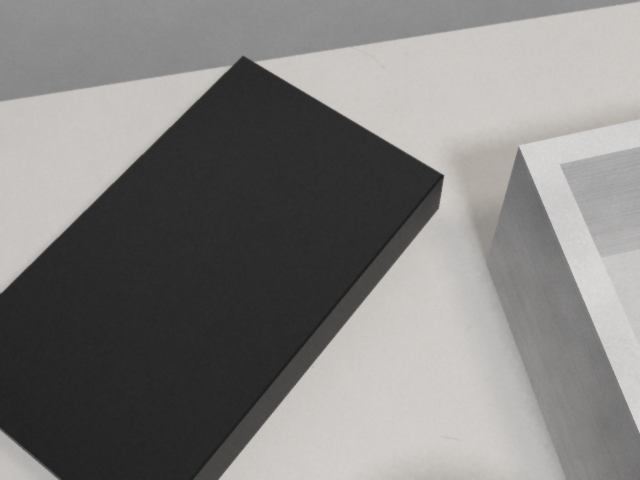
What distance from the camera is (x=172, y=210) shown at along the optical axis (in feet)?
1.074

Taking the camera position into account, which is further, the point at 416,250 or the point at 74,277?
the point at 416,250

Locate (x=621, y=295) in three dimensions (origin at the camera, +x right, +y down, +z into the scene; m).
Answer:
(0.107, 0.020, 0.330)

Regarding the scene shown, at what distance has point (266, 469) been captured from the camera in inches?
12.06

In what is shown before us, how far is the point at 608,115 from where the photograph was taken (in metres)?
0.373

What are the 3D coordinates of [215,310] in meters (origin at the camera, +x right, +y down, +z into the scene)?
(-0.034, 0.023, 0.308)

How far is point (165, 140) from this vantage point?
0.342 metres

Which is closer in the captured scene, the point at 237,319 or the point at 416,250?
the point at 237,319

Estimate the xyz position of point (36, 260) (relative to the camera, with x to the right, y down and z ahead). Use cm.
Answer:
(-9.7, 0.7, 31.9)

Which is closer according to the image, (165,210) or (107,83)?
(165,210)

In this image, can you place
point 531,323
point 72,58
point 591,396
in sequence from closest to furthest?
point 591,396
point 531,323
point 72,58

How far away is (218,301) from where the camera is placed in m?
0.310

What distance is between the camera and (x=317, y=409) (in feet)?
1.037

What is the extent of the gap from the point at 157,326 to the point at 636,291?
168 millimetres

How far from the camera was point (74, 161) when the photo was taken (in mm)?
368

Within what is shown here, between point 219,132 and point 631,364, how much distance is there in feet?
0.562

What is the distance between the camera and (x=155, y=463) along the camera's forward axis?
0.930 ft

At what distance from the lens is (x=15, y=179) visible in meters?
0.365

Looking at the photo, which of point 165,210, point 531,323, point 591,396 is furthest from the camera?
point 165,210

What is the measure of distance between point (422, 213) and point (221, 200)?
0.072 meters

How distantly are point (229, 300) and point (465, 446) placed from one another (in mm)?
92

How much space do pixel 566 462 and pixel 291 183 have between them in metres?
0.132

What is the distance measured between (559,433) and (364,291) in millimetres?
81
